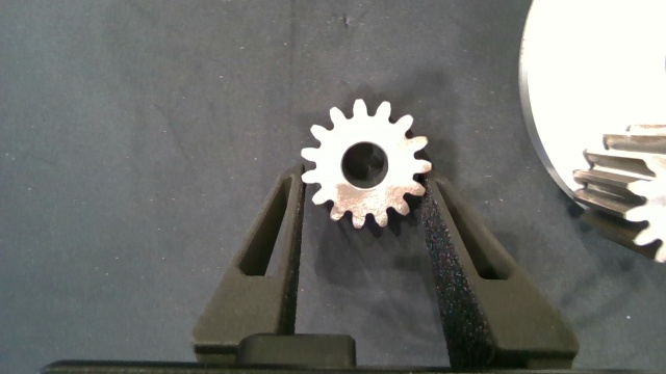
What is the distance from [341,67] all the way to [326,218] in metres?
0.060

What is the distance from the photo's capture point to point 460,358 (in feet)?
0.270

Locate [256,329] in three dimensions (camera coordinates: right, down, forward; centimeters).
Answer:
(-1.5, 2.8, 6.6)

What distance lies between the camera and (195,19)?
5.04 inches

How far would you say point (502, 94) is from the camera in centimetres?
12.5

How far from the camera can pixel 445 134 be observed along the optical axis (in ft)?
0.423

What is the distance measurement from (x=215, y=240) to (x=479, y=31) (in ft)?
0.433

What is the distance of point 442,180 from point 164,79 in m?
0.113

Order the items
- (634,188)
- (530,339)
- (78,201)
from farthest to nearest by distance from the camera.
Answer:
(78,201) → (634,188) → (530,339)

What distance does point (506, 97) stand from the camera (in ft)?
0.410

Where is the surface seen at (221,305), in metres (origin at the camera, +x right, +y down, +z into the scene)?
(-0.023, 0.025, 0.070)

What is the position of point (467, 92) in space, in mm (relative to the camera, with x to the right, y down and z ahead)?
(50, -35, 126)

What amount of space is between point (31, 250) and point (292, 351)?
0.522ft

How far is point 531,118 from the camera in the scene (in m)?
0.121

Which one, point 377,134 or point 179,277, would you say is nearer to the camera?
point 377,134

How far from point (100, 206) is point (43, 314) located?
0.064 meters

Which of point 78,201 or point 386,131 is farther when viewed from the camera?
point 78,201

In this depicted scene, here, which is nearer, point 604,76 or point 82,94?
point 604,76

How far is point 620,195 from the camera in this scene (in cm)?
10.5

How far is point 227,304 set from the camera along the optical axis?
0.229 ft

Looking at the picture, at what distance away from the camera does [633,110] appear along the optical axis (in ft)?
0.380

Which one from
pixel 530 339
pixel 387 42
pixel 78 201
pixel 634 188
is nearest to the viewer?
pixel 530 339
